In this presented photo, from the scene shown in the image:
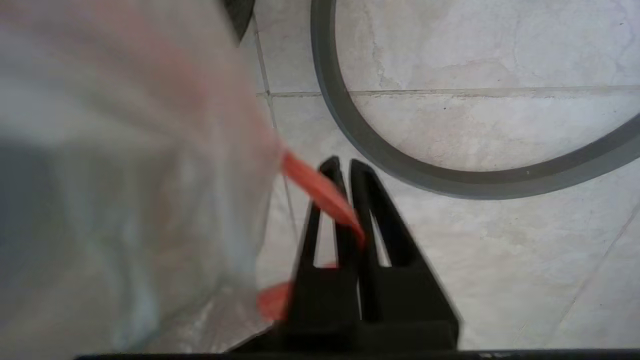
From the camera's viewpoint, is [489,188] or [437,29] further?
[489,188]

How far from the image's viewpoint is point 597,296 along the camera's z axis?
1.108ft

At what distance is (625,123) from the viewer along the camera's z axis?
0.224 metres

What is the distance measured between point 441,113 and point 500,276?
212 millimetres

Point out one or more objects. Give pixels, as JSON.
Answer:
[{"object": "bag", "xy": [124, 174]}]

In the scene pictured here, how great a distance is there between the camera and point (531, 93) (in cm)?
22.3

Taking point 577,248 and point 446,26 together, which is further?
point 577,248

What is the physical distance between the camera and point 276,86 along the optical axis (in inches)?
9.93

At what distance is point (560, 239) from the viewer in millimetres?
299

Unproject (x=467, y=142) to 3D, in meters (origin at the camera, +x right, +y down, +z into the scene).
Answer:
(0.117, -0.029, 0.254)

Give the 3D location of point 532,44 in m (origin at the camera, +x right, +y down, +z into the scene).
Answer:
(0.137, -0.086, 0.204)

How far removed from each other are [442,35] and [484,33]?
0.083ft

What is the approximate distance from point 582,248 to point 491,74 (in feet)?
0.680

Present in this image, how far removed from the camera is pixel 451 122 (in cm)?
24.6

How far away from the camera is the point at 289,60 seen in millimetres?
238

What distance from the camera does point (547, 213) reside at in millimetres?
285

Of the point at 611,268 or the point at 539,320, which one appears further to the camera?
the point at 539,320
